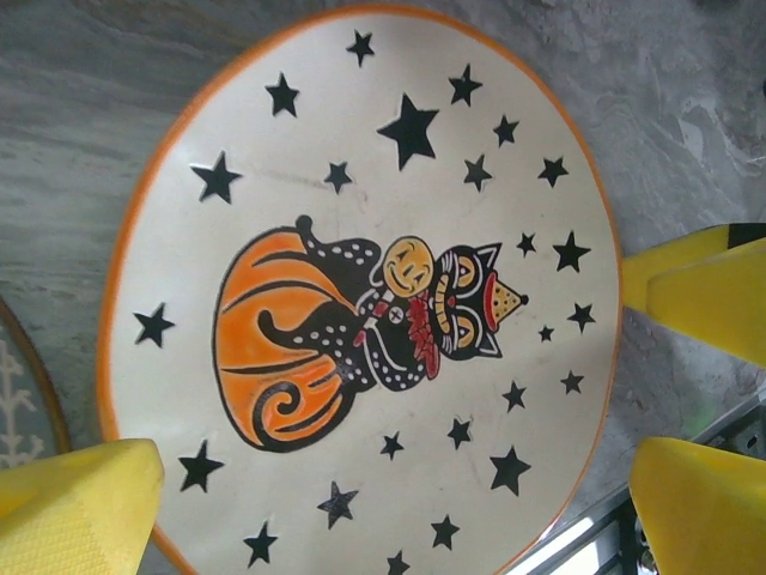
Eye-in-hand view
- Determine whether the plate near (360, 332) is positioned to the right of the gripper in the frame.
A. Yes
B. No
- B
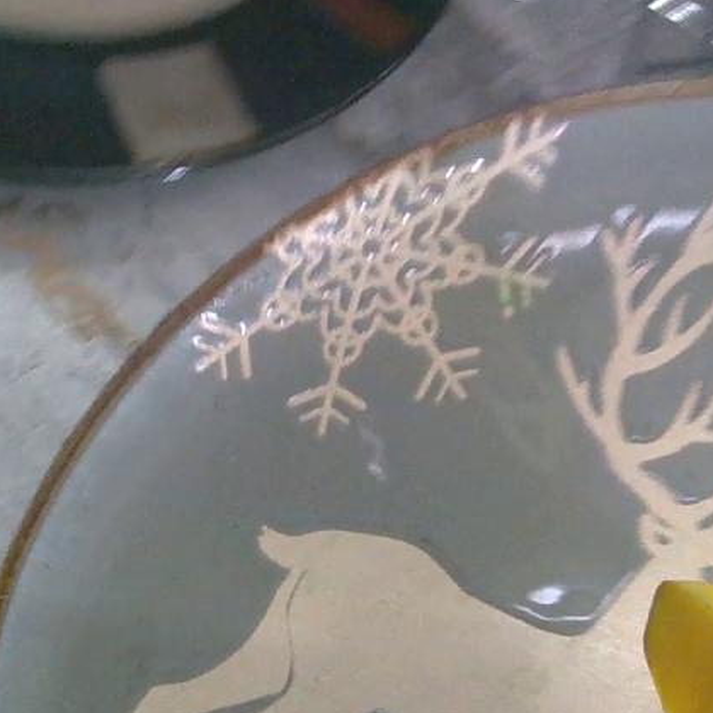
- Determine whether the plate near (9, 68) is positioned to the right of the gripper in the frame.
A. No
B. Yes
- A
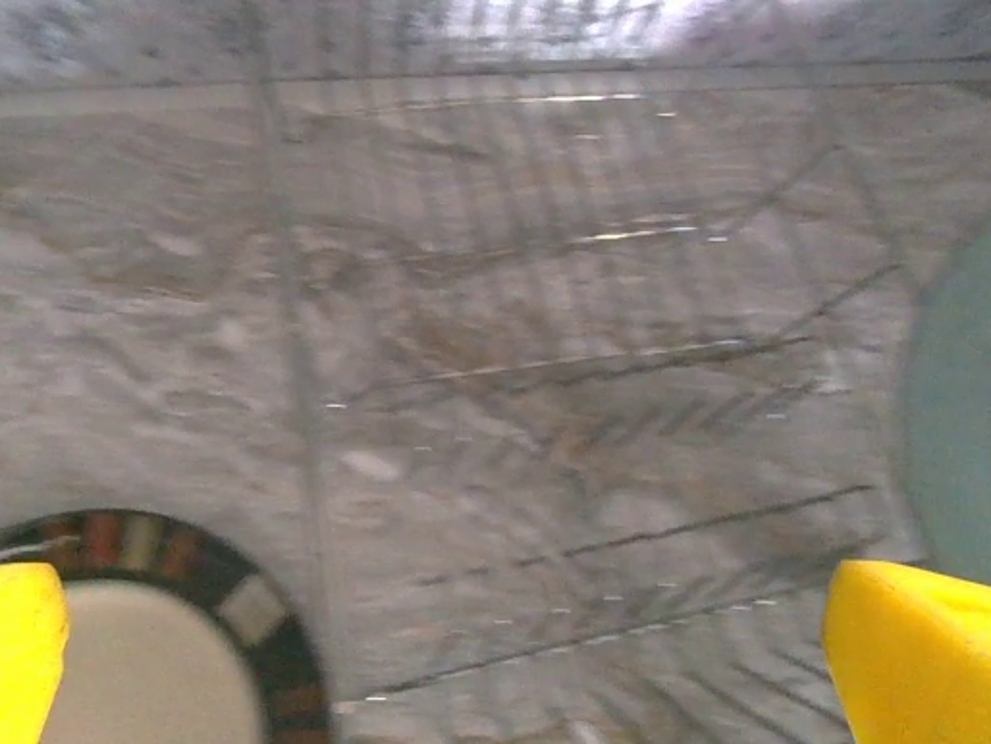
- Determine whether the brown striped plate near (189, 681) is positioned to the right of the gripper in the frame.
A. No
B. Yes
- A
